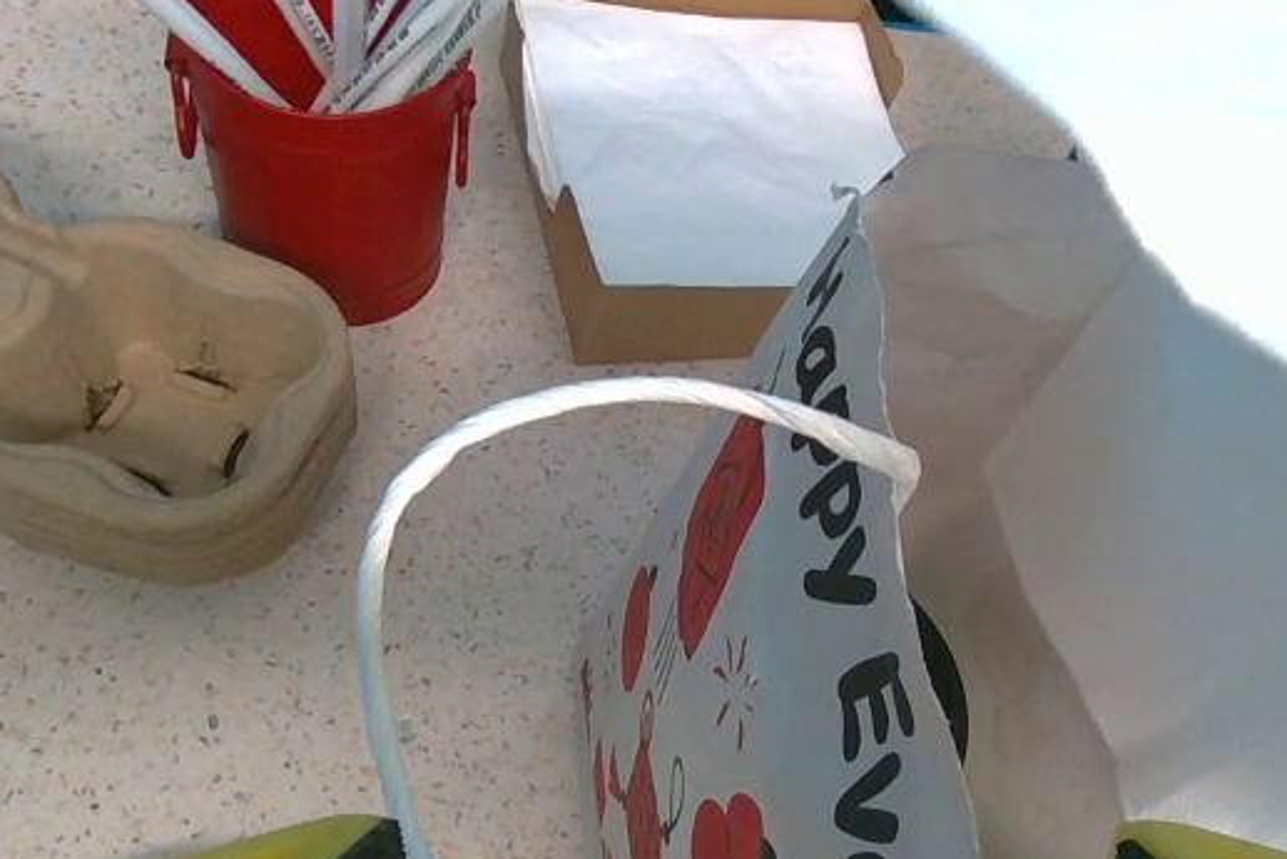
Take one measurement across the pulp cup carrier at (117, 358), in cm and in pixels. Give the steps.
Real size ≈ 11.2 cm
Edge pixels: (42, 549), (170, 224)
Size in pixels = √((170 − 42)² + (549 − 224)²) = 349 px
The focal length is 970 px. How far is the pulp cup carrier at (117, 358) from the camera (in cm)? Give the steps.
Distance from the camera = focal length × real size / size in pixels = 970 × 11.2 / 349 = 31.1 cm
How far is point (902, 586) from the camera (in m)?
0.13
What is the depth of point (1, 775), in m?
0.31
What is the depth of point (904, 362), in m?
0.23
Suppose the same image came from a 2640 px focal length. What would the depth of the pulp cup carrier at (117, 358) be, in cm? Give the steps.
Distance from the camera = focal length × real size / size in pixels = 2640 × 11.2 / 349 = 84.7 cm
